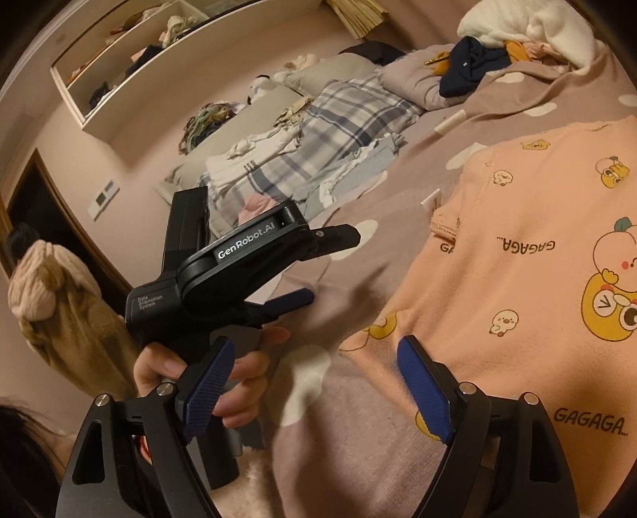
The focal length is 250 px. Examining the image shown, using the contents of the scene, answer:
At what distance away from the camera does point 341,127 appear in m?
0.57

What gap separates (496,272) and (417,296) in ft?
0.13

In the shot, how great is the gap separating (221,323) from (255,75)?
4.437 feet

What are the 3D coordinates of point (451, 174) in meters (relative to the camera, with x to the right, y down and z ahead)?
(0.147, -0.110, 0.227)

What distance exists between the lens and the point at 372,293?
7.05 inches

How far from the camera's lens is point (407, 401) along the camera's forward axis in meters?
0.09

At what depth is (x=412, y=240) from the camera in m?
0.19

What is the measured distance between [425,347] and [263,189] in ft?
1.89

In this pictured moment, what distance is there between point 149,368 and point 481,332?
16.8cm

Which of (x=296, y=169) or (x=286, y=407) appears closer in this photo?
(x=286, y=407)

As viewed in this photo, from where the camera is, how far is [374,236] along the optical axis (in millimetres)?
245

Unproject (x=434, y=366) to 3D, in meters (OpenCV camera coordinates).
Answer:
(0.045, 0.036, 0.083)

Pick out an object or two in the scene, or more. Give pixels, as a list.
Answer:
- wall shelf [159,52]
- spotted mauve blanket [497,95]

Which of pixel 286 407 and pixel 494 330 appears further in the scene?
pixel 286 407

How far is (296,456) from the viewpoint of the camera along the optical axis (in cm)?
10.8

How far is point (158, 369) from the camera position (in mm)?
108

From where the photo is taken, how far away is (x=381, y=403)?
10.5cm
